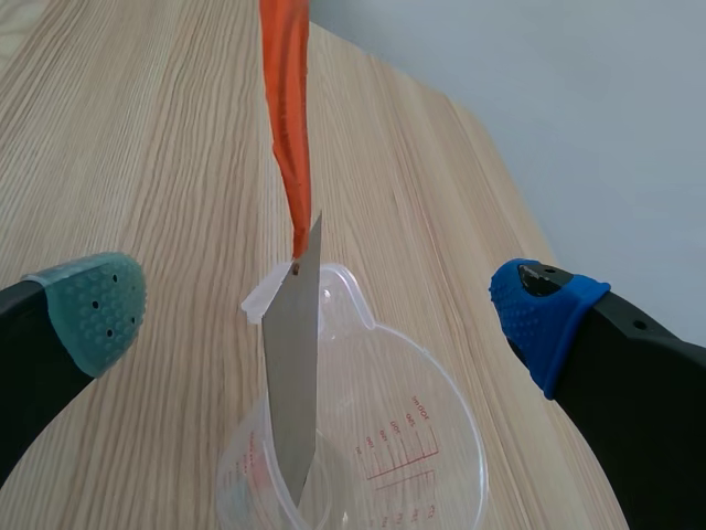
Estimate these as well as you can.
Measured from the camera, the ribbon located at (285, 98) is 8 centimetres away.
From where the picture was taken, point (275, 405) is about 13 centimetres away.
The z-distance from the camera to the plate located at (293, 364) is 14 centimetres.
Out of point (500, 66) and point (537, 449), the one further from the camera is point (500, 66).
As the crow flies, the plate located at (293, 364) to the ribbon located at (285, 98) is 8 centimetres.
Between point (156, 422) and point (273, 97), the nearer to the camera turns out to be point (273, 97).
Measured in 3D, the distance from point (275, 405) to point (537, 449) is 27 centimetres.
